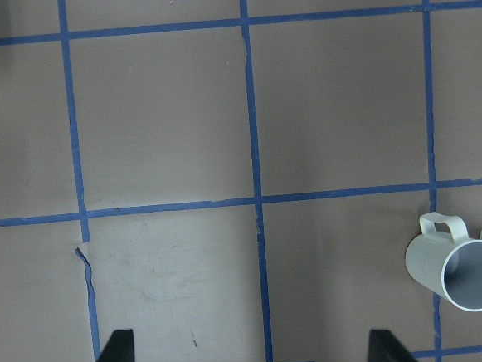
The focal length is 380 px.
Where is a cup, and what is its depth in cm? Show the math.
Pixel: (444, 261)
Opposite edges: (443, 215), (443, 297)
Apparent size = 297 - 215 = 82 px
True size ~ 9.9 cm
Depth = focal length * true size / apparent size = 380 * 9.9 / 82 = 45.9 cm
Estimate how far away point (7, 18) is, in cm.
51.0
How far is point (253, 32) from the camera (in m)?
0.51
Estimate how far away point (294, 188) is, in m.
0.53
